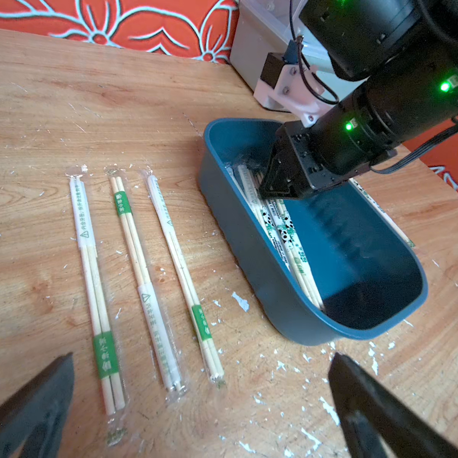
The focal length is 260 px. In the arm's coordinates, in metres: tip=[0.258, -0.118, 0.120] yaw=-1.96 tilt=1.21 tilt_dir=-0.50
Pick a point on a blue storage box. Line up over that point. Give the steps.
Blue storage box: pixel (367, 268)
Going straight down, the gripper lands at: (153, 410)
Error right in the image ≈ 0.221 m
Error up in the image ≈ 0.127 m
Image right, in the arm's axes = (cos(yaw), sin(yaw)) = (cos(-1.96), sin(-1.96)) = (-0.379, -0.925)
Image up, in the arm's axes = (-sin(yaw), cos(yaw)) = (0.925, -0.379)
Move = error right × image right + error up × image up = 0.221 × (-0.379, -0.925) + 0.127 × (0.925, -0.379) = (0.034, -0.253) m
New position = tip + move = (0.258, -0.118) + (0.034, -0.253) = (0.292, -0.371) m
Distance to move = √(0.034² + (-0.253)²) = 0.255 m
Lined up before moving (within 0.02 m)? 0.255 ≥ 0.02, so no
